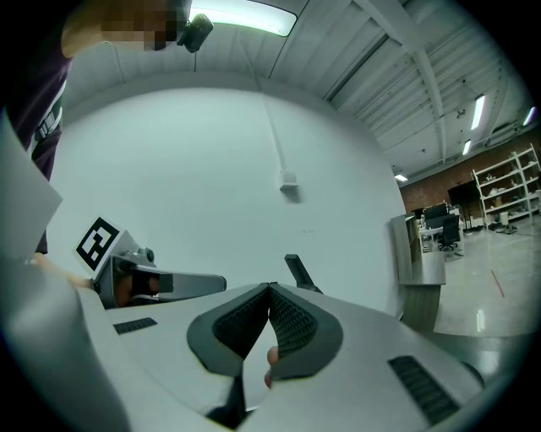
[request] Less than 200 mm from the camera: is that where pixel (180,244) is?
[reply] No
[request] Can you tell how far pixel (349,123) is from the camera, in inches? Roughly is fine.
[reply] 46
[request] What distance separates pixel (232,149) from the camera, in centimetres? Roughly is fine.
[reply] 57
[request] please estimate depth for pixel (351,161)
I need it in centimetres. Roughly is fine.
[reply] 92
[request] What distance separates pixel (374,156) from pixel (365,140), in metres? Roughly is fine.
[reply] 0.23
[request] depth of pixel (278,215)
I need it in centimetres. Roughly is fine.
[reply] 57
